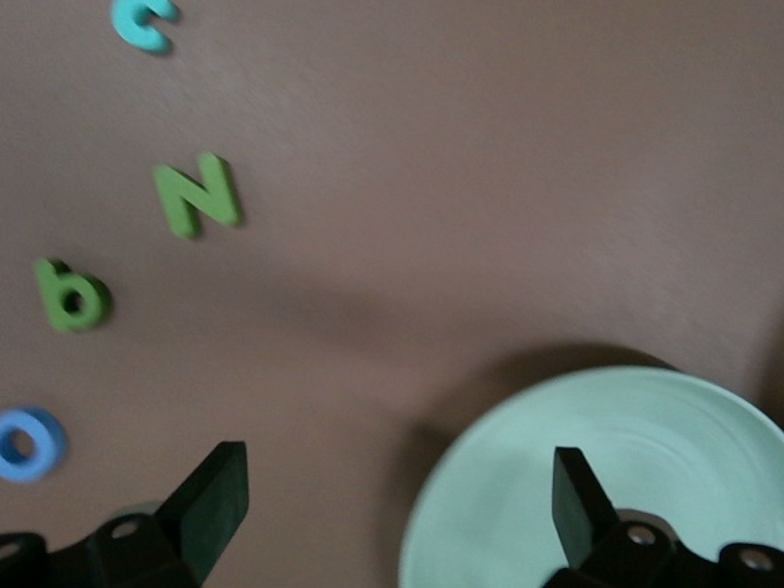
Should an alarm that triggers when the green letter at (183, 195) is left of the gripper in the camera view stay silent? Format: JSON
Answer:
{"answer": "no"}
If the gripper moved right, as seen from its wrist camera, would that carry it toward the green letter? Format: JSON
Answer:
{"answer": "no"}
